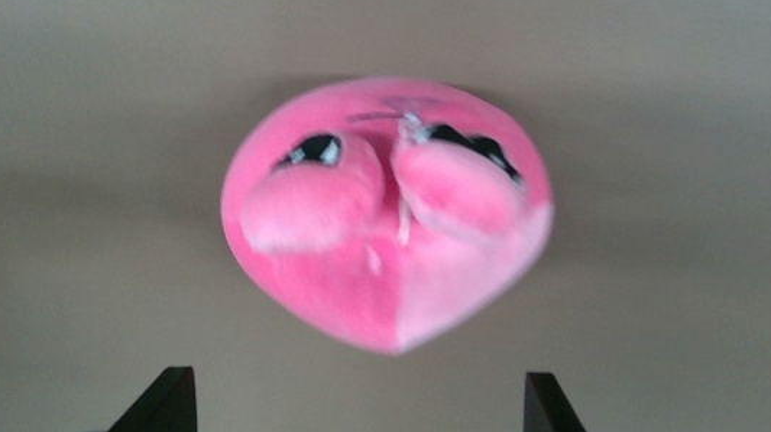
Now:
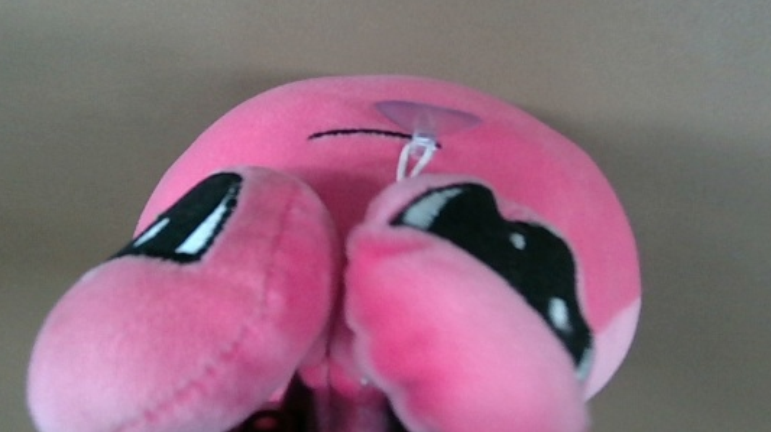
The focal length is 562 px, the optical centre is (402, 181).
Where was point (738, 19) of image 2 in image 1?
[610, 19]
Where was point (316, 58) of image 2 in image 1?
[326, 65]
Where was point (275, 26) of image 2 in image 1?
[296, 45]
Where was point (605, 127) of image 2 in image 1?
[527, 98]
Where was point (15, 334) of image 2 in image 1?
[122, 275]
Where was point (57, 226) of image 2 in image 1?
[150, 194]
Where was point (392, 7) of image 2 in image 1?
[376, 27]
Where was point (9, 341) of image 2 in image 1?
[119, 280]
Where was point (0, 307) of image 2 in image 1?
[111, 255]
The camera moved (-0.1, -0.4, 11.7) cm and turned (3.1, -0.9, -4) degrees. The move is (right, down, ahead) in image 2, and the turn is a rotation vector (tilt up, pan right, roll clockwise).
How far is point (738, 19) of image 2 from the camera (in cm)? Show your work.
Same point in image 1: (610, 19)
Lens distortion: small
Without the rotation = (610, 19) rotated by (-3.1, 0.9, 4) degrees = (627, 66)
Shift in x = 627 - 738 = -111 px
Pixels from centre = 627 - 402 = 225 px
Depth = (focal length × move right - pixels from centre × move ahead) / shift = (562 × (-0.1) - 225 × 11.7) / (-111) = (-56.2 - 2632.5) / (-111) = -2688.7 / (-111) = 24.2 cm
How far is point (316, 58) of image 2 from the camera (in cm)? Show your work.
Same point in image 1: (326, 65)
Lens distortion: small
Without the rotation = (326, 65) rotated by (-3.1, 0.9, 4) degrees = (343, 92)
Shift in y = 92 - 58 = 34 px
Pixels from centre = 92 - 181 = -89 px
Depth = (focal length × move down - pixels from centre × move ahead) / shift = (562 × (-0.4) - (-89) × 11.7) / 34 = (-224.8 - (-1041.3)) / 34 = 816.5 / 34 = 24.0 cm
